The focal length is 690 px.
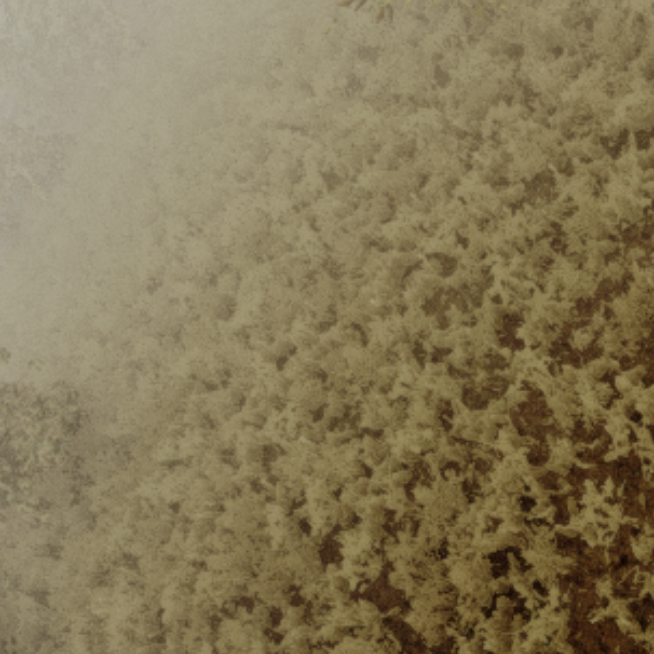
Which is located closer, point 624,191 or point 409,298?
point 624,191

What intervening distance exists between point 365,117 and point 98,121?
10179mm

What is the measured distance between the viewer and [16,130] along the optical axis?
16164mm

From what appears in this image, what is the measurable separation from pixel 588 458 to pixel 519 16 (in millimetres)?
5107

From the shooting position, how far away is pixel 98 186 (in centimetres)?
1558

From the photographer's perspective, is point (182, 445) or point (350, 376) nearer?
point (350, 376)

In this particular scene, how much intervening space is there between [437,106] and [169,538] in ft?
23.0

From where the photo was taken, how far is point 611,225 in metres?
6.85

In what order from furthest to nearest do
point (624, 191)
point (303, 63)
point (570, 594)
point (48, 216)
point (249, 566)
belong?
point (48, 216) → point (303, 63) → point (249, 566) → point (624, 191) → point (570, 594)

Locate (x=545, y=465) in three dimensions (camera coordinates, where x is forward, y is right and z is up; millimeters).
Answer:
(6346, 1943, -1208)

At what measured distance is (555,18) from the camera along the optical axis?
7778 mm

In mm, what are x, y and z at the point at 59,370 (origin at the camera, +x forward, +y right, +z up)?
(13421, -5219, -793)

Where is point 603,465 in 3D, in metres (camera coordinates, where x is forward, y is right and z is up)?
(6.21, 2.40, -1.18)

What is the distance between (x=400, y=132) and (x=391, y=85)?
27.5 inches

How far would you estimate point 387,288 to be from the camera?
832 centimetres

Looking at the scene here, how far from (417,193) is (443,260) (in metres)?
1.13

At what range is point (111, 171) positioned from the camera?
16.0 m

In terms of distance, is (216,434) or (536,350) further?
(216,434)

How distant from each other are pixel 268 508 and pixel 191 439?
7.02ft

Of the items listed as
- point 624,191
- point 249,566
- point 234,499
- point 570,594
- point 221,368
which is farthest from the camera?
point 221,368

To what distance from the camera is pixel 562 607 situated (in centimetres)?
602

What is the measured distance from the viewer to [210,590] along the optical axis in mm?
8192

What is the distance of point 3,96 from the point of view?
24609 mm
